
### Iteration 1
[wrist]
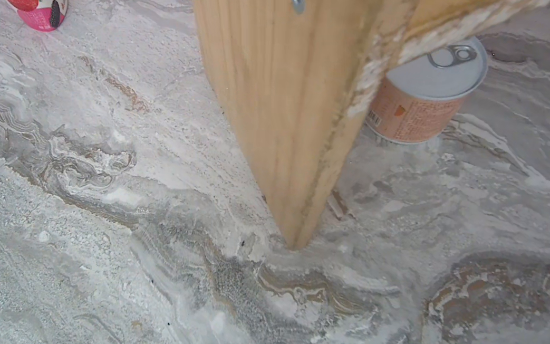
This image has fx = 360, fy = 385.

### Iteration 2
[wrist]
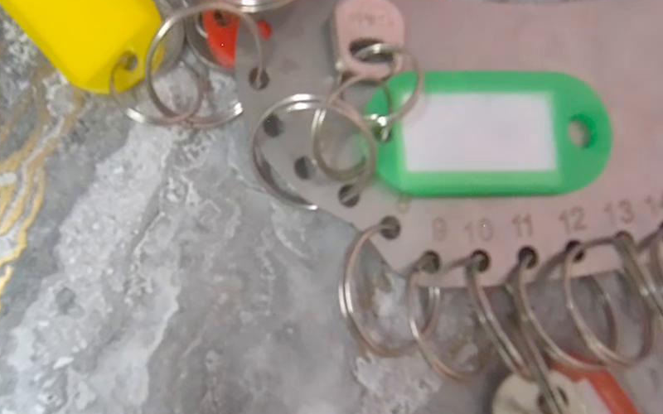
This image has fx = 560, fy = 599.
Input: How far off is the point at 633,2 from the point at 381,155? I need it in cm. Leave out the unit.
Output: 6.4
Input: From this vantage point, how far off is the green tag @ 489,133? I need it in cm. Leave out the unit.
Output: 11.4
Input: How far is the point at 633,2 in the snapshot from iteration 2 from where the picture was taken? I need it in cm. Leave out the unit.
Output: 13.1
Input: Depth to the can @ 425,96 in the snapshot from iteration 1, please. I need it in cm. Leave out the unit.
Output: 29.6
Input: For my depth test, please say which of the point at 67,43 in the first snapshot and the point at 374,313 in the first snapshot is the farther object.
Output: point at 67,43 in the first snapshot
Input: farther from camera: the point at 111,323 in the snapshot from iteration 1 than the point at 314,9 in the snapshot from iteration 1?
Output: yes
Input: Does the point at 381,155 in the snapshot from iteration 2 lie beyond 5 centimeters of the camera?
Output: yes
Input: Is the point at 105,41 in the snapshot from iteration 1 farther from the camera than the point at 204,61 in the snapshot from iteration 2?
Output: yes
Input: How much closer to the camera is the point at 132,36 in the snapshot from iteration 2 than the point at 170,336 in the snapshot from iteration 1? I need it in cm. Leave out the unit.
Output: 16.5
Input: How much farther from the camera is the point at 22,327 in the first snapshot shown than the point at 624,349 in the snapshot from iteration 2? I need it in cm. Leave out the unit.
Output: 13.6
